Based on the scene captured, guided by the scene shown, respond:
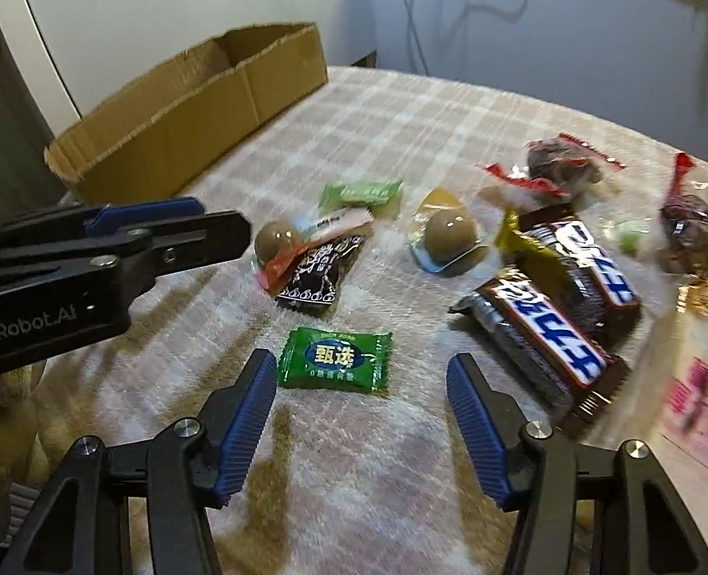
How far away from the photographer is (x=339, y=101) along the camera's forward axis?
11.18 inches

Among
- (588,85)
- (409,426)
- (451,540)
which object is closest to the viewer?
(451,540)

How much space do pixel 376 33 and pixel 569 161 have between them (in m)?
0.712

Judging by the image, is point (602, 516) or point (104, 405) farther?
point (104, 405)

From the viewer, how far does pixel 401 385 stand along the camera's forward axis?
13.8 centimetres

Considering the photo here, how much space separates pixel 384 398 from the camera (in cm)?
13.6

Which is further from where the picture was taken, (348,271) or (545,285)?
(348,271)

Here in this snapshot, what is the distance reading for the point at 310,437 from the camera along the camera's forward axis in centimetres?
13.0

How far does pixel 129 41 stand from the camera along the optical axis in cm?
28.7

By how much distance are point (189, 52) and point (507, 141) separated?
1.190 feet

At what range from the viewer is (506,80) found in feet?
1.928

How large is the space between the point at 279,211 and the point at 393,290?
0.294ft

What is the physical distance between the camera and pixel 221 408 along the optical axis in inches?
3.26

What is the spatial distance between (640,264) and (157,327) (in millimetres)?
263

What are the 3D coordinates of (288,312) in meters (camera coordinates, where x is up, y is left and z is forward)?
(-0.012, 0.031, 0.165)

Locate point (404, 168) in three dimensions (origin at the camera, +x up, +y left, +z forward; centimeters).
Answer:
(7.5, -3.2, 21.6)

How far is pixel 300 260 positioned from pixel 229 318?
4.5 cm

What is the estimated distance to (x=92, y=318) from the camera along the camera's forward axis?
0.068m

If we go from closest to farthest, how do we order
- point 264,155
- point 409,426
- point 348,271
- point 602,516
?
1. point 602,516
2. point 409,426
3. point 348,271
4. point 264,155

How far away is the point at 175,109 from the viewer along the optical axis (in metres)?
0.199

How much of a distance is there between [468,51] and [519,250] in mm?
653

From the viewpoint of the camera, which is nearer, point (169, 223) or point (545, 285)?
point (169, 223)

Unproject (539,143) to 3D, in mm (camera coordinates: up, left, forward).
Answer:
(82, -107, 174)
